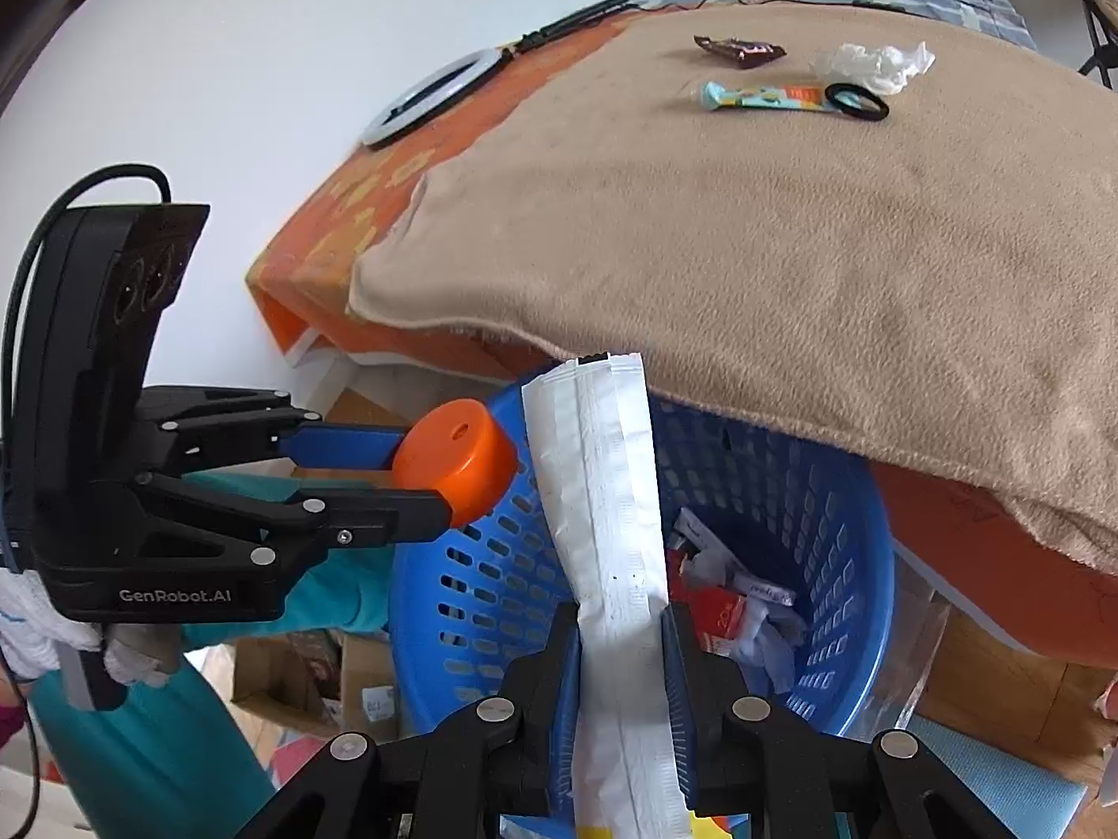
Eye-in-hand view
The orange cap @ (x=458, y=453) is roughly 33 millimetres across.
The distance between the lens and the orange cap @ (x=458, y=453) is 162 millimetres.
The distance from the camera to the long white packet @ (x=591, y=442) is 140 millimetres.
